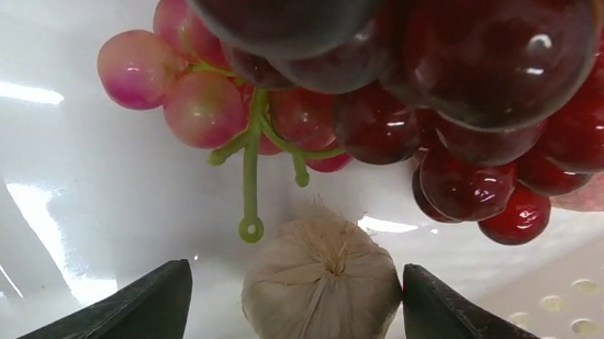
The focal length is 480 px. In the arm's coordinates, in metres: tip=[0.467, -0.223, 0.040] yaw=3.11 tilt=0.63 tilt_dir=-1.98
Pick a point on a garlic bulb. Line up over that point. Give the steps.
Garlic bulb: at (322, 301)
Going straight down, the gripper lands at: (295, 271)
Error right in the picture ≈ 0.003 m
Error up in the picture ≈ -0.001 m
Picture right, in the arm's axes = (cos(yaw), sin(yaw)) = (cos(3.11), sin(3.11)) = (-1.000, 0.032)
Picture up, in the arm's axes = (-sin(yaw), cos(yaw)) = (-0.032, -1.000)
Move = error right · picture right + error up · picture up = 0.003 · (-1.000, 0.032) + (-0.001) · (-0.032, -1.000) = (-0.003, 0.001) m
Target = tip + move = (0.467, -0.223) + (-0.003, 0.001) = (0.464, -0.222) m
Distance to move = √((-0.003)² + 0.001²) = 0.003 m
Lined up to begin with (within 0.02 m)? 0.003 < 0.02, so yes
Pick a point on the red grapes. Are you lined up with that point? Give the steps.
Red grapes: at (463, 59)
Going straight down, the gripper lands at: (295, 271)
Error right in the picture ≈ 0.000 m
Error up in the picture ≈ 0.063 m
Picture right, in the arm's axes = (cos(yaw), sin(yaw)) = (cos(3.11), sin(3.11)) = (-1.000, 0.032)
Picture up, in the arm's axes = (-sin(yaw), cos(yaw)) = (-0.032, -1.000)
Move = error right · picture right + error up · picture up = 0.000 · (-1.000, 0.032) + 0.063 · (-0.032, -1.000) = (-0.002, -0.063) m
Target = tip + move = (0.467, -0.223) + (-0.002, -0.063) = (0.465, -0.286) m
Distance to move = √((-0.002)² + (-0.063)²) = 0.063 m
Lined up (within 0.02 m)? 0.063 ≥ 0.02, so no
